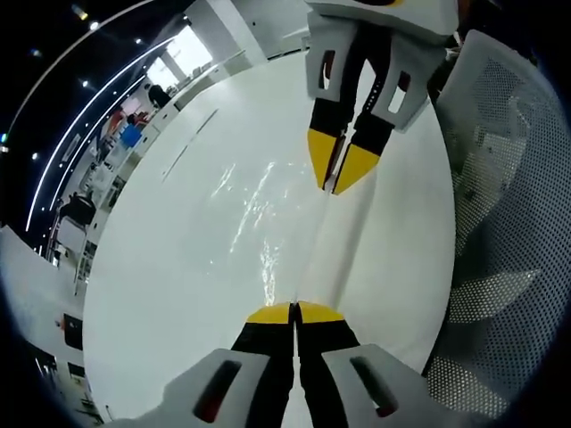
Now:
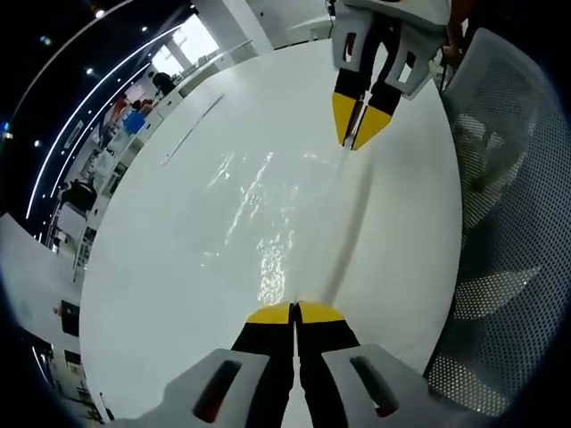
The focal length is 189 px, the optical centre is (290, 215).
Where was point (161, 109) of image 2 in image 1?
[156, 122]
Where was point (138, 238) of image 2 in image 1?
[140, 251]
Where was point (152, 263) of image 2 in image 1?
[154, 276]
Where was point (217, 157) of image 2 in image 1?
[215, 169]
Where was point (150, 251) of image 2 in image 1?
[152, 264]
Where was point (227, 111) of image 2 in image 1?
[223, 124]
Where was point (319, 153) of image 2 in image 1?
hidden
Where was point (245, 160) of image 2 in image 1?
[244, 171]
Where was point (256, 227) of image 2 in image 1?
[258, 238]
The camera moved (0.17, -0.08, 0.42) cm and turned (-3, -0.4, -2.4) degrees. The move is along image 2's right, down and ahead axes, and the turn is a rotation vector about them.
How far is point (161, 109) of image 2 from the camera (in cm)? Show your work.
Match in image 1: (156, 122)
Lens distortion: too large to triangulate
Depth by eye ~ 162.6 cm
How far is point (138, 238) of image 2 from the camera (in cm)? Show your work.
Match in image 1: (140, 251)
Lens distortion: too large to triangulate
Depth by eye ~ 32.0 cm
